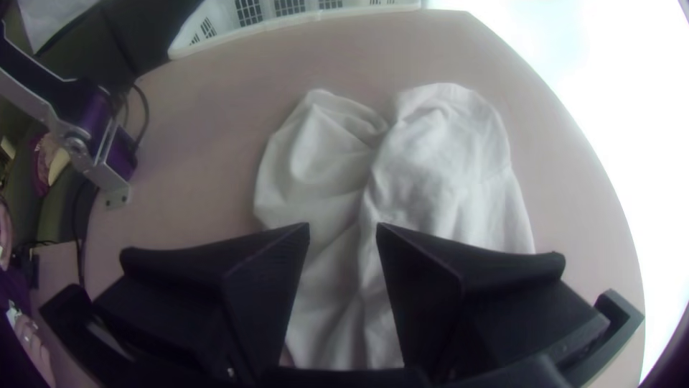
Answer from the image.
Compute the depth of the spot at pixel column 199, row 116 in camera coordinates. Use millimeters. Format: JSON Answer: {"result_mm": 280}
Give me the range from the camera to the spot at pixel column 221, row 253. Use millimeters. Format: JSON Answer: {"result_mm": 53}
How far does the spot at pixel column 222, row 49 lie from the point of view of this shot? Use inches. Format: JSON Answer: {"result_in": 14.6}
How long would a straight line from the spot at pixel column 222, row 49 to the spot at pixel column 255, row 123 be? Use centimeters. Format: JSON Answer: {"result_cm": 22.7}
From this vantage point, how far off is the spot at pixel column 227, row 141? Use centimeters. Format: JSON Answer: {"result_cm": 25.4}
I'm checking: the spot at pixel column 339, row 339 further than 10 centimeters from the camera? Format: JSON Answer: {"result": true}
